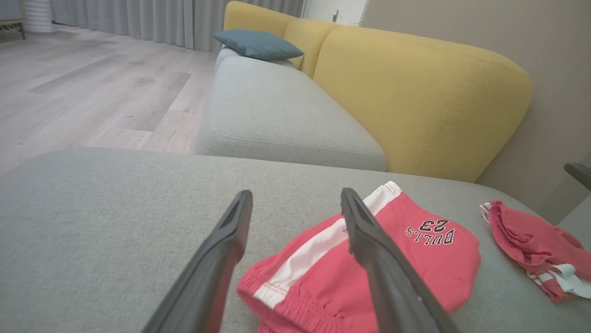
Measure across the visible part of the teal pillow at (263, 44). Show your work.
Actual span ≈ 65.8 cm
Edge pixels: (214, 35), (303, 53)
Apparent span = √((303 − 214)² + (53 − 35)²) = 91 px
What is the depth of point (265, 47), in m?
1.489
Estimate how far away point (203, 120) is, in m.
0.659
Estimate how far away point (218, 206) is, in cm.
29.0
